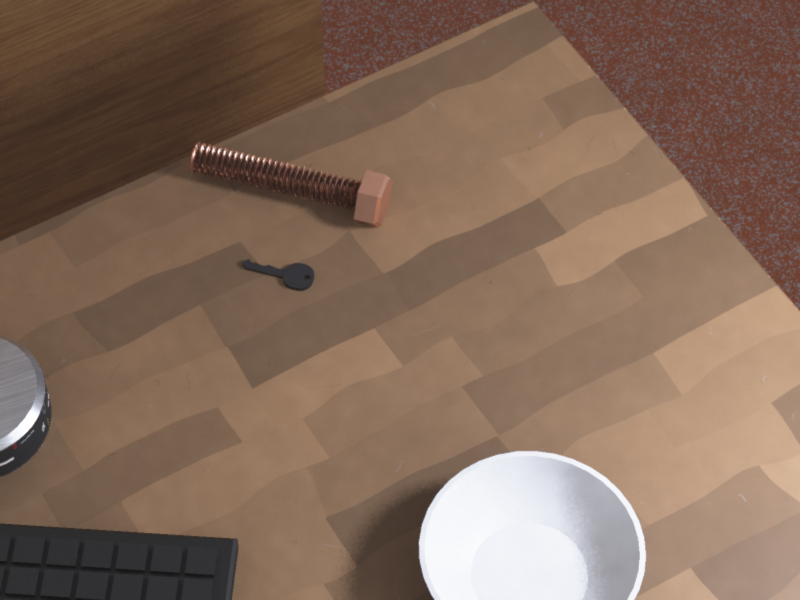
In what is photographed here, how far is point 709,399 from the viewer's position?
47.10 inches

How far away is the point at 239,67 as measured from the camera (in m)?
1.79

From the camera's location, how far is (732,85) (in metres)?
2.48

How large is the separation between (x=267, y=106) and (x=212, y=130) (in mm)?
56

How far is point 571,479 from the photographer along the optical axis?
1137mm

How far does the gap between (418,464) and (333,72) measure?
137.7cm

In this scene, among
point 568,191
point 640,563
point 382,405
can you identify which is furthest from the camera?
point 568,191

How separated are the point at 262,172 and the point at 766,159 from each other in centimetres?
126.8

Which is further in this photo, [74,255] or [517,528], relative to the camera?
[74,255]

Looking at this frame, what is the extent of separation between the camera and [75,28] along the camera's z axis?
1647mm

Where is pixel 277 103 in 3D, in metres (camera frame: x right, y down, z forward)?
(-0.111, -0.179, 1.862)

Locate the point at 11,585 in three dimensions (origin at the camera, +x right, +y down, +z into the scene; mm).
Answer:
(-210, 154, 1107)

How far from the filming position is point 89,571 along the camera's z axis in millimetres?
1116

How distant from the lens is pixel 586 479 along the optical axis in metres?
1.13

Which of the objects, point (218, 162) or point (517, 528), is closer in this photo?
point (517, 528)

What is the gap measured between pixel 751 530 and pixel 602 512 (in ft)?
0.29

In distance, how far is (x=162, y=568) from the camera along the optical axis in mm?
1113
